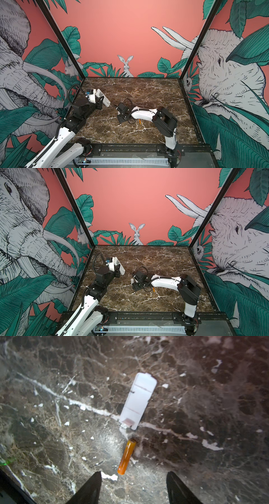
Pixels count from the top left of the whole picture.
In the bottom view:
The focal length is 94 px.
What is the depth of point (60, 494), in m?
0.159
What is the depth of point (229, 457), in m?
0.100
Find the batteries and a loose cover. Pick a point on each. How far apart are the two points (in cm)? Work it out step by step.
Batteries: at (127, 457), depth ≈ 11.7 cm
Loose cover: at (138, 401), depth ≈ 11.2 cm
Difference in the image plane ≈ 6.5 cm
Depth difference = 11.7 - 11.2 = 0.5 cm
Straight-line distance = √(difference in the image plane² + depth difference²) = √(6.5² + 0.5²) = 6.5 cm
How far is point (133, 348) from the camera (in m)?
0.110
